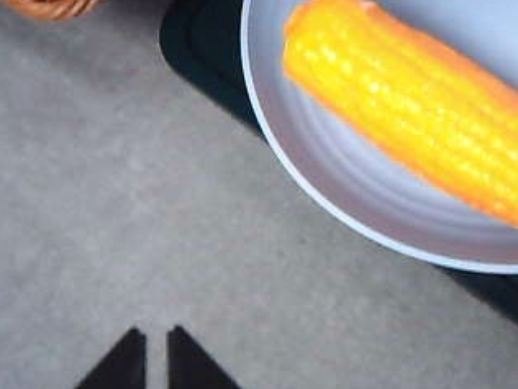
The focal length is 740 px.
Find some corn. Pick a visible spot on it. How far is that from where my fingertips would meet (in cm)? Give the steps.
Where the fingertips would meet: at (158, 349), depth ≈ 12.3 cm
Corn: at (413, 96), depth ≈ 27.2 cm
Forward = object depth - fingertip depth = 27.2 - 12.3 = 14.9 cm
Right of the fingertips ≈ 9.5 cm
Down from the fingertips ≈ -5.7 cm
Total distance = √(forward² + right² + down²) = √(14.9² + 9.5² + (-5.7)²) = 18.6 cm
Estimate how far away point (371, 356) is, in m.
0.302
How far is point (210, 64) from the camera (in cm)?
34.5
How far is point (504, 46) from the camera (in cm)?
30.7
